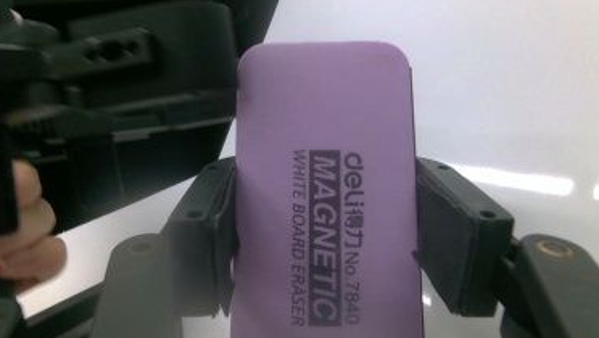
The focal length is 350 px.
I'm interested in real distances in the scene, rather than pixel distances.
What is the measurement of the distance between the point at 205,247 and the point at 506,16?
0.650ft

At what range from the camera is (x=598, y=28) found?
15.9 cm

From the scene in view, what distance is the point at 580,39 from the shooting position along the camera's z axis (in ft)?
0.531

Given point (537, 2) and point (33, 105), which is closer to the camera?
point (33, 105)

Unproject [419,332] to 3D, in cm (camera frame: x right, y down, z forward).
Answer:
(2.8, 3.9, 8.4)

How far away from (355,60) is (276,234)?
47mm

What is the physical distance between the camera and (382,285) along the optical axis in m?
0.084

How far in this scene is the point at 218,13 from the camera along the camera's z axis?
8.6cm

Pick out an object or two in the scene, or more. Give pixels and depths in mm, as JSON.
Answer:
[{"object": "eraser", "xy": [326, 203], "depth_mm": 85}]

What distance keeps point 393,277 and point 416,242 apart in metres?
0.010

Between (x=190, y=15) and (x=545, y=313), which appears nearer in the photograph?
(x=545, y=313)

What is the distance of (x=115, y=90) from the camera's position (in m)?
0.086

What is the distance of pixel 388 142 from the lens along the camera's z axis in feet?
0.284

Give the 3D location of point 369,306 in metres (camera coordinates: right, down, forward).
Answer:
(0.017, 0.033, 0.083)

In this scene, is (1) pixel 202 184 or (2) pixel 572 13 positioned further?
(2) pixel 572 13

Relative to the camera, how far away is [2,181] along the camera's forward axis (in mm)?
106

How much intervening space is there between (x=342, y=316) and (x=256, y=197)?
1.37 inches

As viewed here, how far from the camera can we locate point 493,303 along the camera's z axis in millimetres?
73
